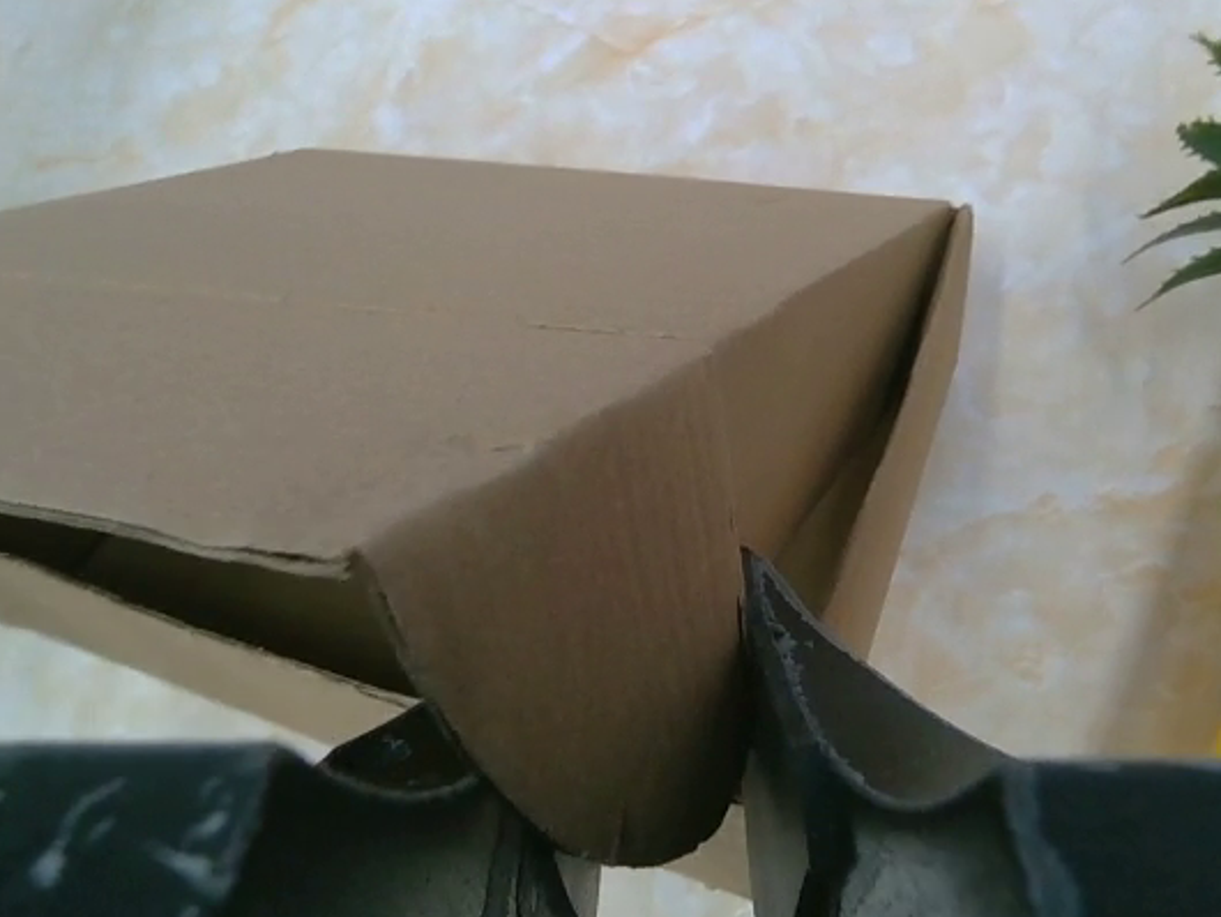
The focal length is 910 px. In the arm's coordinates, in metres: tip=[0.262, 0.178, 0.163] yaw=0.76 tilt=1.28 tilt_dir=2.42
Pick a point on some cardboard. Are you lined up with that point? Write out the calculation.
Cardboard: at (441, 432)
Where the gripper would land if lowered vertically: (677, 574)
Offset right in the picture ≈ -0.006 m
Offset up in the picture ≈ 0.000 m
Picture right, in the arm's axes = (cos(yaw), sin(yaw)) = (cos(0.76), sin(0.76)) = (0.725, 0.689)
Picture up, in the arm's axes = (-sin(yaw), cos(yaw)) = (-0.689, 0.725)
Move = offset right × picture right + offset up × picture up = -0.006 × (0.725, 0.689) + 0.000 × (-0.689, 0.725) = (-0.004, -0.004) m
New position = tip + move = (0.262, 0.178) + (-0.004, -0.004) = (0.258, 0.174) m
Length of the move = √((-0.004)² + (-0.004)²) = 0.006 m
Lined up (within 0.02 m)? 0.006 < 0.02, so yes
